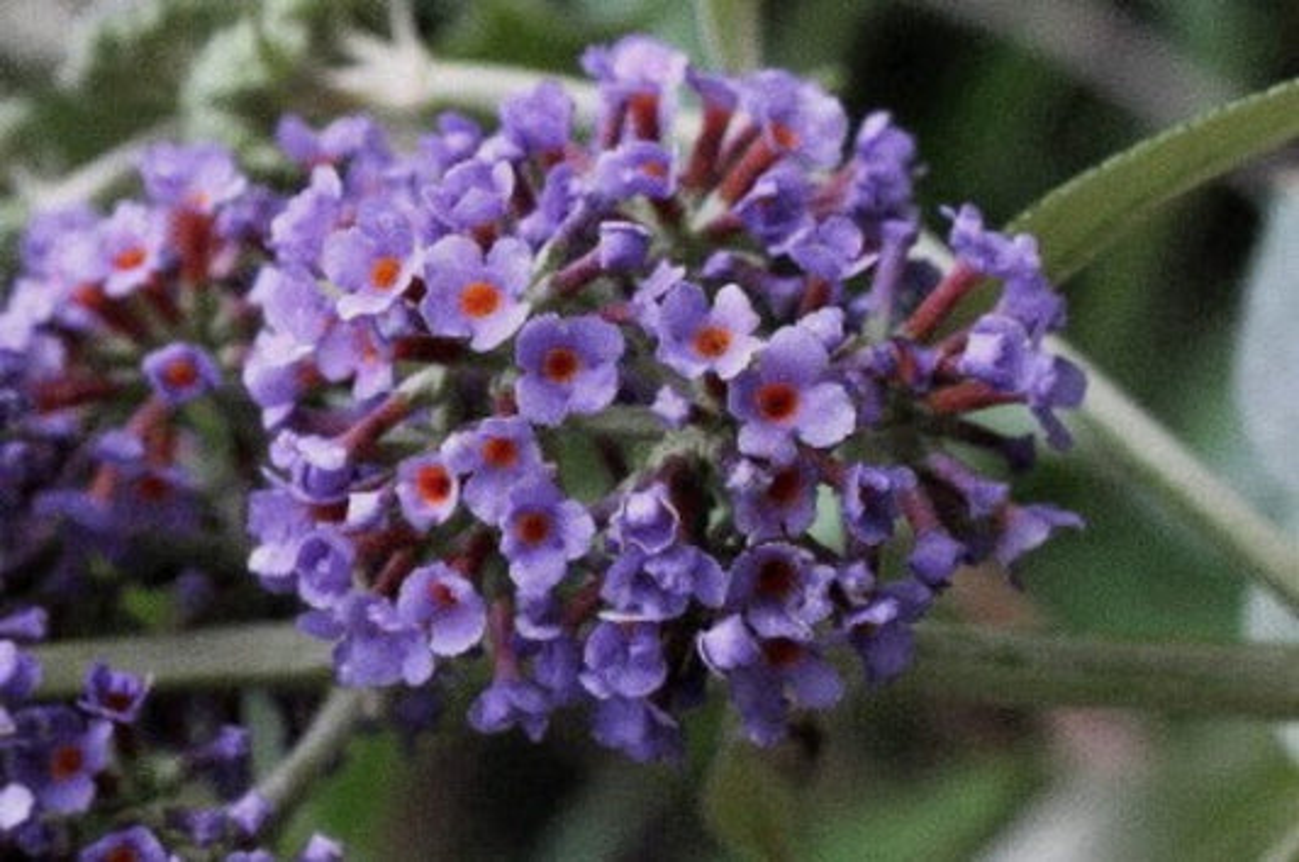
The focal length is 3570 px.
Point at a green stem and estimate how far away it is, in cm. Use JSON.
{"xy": [193, 658], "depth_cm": 27.0}
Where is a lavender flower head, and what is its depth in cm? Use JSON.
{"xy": [639, 402], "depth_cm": 24.0}
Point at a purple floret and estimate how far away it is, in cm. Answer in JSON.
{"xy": [790, 400], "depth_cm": 23.3}
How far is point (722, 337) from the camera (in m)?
0.234
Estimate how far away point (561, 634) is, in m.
0.237
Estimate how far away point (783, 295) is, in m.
0.245
